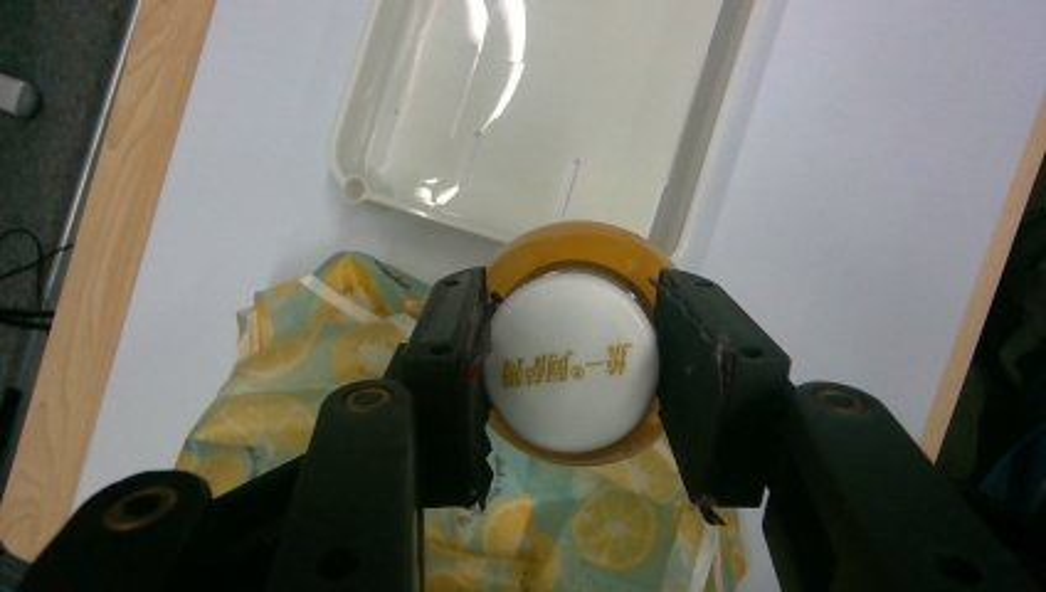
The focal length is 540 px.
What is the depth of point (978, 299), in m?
0.30
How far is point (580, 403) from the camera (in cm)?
9.6
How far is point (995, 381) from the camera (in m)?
0.35
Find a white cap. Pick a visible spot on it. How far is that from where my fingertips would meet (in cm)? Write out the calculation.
Where the fingertips would meet: pixel (568, 331), depth ≈ 11.4 cm
White cap: pixel (571, 361), depth ≈ 9.6 cm
Ahead = object depth - fingertip depth = 9.6 - 11.4 = -1.8 cm
Right of the fingertips ≈ -0.1 cm
Down from the fingertips ≈ 0.4 cm
Straight-line distance = √(ahead² + right² + down²) = √((-1.8)² + (-0.1)² + 0.4²) = 1.8 cm
